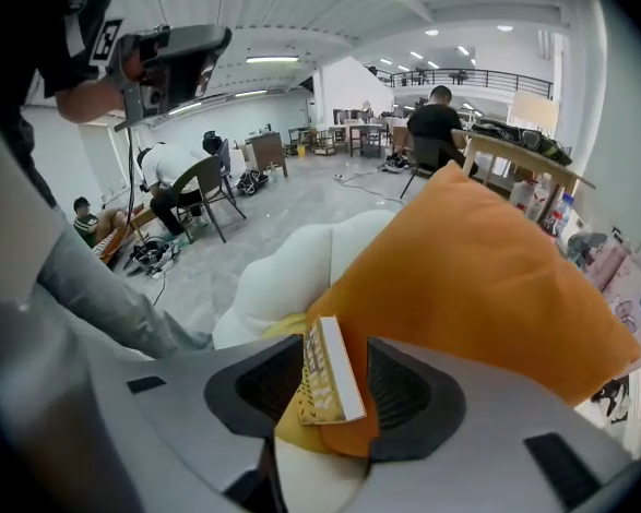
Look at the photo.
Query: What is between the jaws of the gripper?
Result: A small yellow and white box-shaped item
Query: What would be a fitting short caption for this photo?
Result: Gripper at work in a busy open workspace
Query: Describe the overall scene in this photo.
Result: A gripper is working close to soft cushions in a large, bright room with white walls and a shiny grey floor. Several people sit around the room, some near desks or tables, with cables and equipment on the floor. A railed upper level is visible in the background.
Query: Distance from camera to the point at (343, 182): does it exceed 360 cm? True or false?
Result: False.
